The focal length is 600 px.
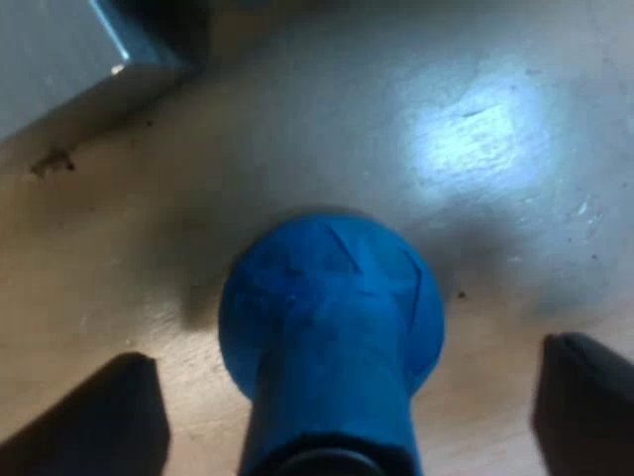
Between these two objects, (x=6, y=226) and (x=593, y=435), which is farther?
(x=6, y=226)

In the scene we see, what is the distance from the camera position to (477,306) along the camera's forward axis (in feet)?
0.462

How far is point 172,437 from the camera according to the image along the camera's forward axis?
0.489 ft

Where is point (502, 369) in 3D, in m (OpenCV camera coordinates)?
(0.043, 0.028, 0.145)

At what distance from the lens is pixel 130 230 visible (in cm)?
13.5

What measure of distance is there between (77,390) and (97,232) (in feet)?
0.146

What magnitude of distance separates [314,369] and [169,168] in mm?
62

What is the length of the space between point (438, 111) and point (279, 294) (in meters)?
0.052

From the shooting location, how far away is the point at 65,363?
143 mm

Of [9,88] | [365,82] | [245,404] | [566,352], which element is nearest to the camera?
[9,88]

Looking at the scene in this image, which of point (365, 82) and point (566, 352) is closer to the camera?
point (566, 352)

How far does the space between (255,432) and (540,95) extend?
9.1cm

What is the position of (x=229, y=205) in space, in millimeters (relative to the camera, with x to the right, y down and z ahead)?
(-21, -11, 133)

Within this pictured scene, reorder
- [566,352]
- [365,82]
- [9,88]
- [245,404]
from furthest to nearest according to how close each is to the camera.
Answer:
[245,404]
[365,82]
[566,352]
[9,88]

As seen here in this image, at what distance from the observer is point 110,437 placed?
0.097 meters

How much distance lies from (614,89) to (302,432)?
9.9cm

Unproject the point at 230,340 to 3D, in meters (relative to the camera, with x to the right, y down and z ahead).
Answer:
(-0.020, 0.018, 0.127)

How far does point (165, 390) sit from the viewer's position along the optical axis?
0.146m

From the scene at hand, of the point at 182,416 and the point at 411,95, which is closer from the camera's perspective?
the point at 411,95

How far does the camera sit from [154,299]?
139mm

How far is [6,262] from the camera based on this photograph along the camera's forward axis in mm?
136

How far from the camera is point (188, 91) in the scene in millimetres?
126

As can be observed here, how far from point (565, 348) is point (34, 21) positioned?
95 millimetres
